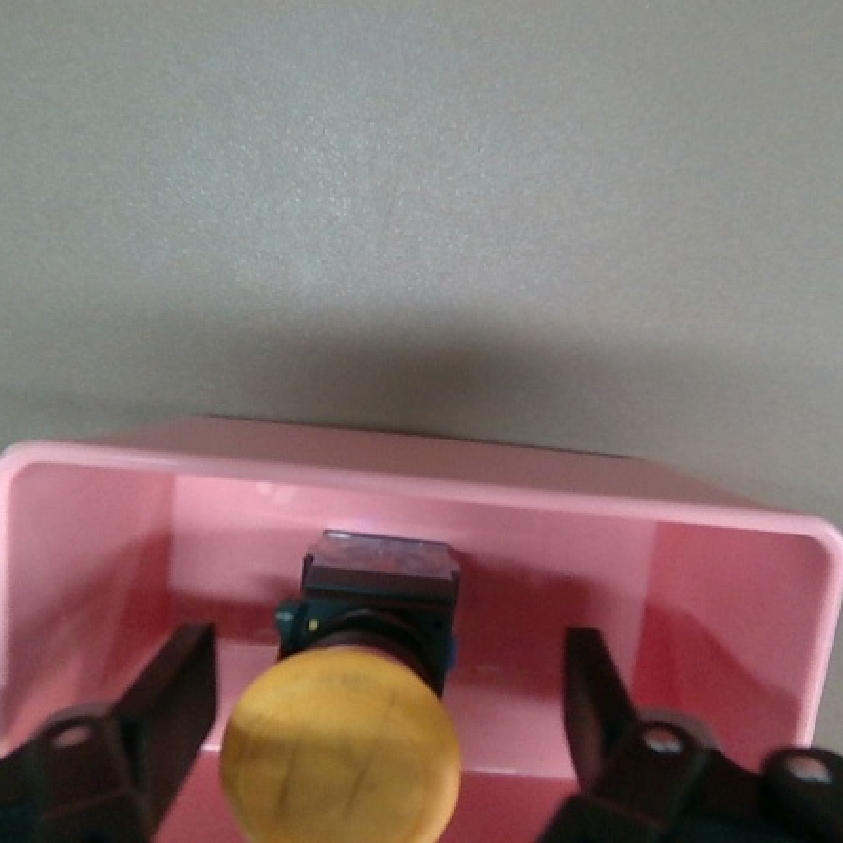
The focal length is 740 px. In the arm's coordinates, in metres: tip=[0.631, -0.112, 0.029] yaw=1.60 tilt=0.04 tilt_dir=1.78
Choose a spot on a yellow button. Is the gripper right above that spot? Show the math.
Yellow button: pixel (340, 754)
Going straight down, the gripper lands at: (395, 657)
Error right in the picture ≈ -0.008 m
Error up in the picture ≈ 0.010 m, after correcting for the viewing angle (in raw pixels, the point is below the landing spot)
Picture right, in the arm's axes = (cos(yaw), sin(yaw)) = (cos(1.60), sin(1.60)) = (-0.029, 1.000)
Picture up, in the arm's axes = (-sin(yaw), cos(yaw)) = (-1.000, -0.029)
Move = error right × picture right + error up × picture up = -0.008 × (-0.029, 1.000) + 0.010 × (-1.000, -0.029) = (-0.010, -0.008) m
Target = tip + move = (0.631, -0.112) + (-0.010, -0.008) = (0.621, -0.120) m
Length of the move = √((-0.010)² + (-0.008)²) = 0.013 m
Lined up (within 0.02 m)? 0.013 < 0.02, so yes
